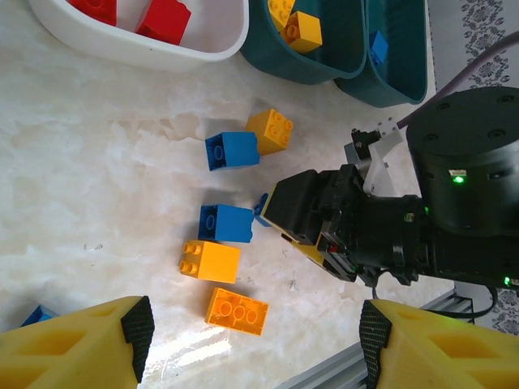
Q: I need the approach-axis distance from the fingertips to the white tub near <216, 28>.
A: 265 millimetres.
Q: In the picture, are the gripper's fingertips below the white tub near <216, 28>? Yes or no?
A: Yes.
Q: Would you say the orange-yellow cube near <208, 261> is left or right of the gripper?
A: Left.
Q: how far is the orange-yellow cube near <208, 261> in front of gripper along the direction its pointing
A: 148 millimetres.
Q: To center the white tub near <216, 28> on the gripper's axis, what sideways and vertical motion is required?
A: 38 millimetres to the left, 83 millimetres up.
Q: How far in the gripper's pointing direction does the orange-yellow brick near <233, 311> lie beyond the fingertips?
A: 150 millimetres.
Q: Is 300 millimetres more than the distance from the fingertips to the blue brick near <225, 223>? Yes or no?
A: Yes.
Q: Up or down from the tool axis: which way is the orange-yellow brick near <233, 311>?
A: Down.
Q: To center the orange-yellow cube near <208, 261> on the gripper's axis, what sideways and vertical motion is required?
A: 41 millimetres to the left, 95 millimetres down.
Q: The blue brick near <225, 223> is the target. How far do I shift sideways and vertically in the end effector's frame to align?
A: 27 millimetres to the left, 73 millimetres down.
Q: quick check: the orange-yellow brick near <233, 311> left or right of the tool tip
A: Left.
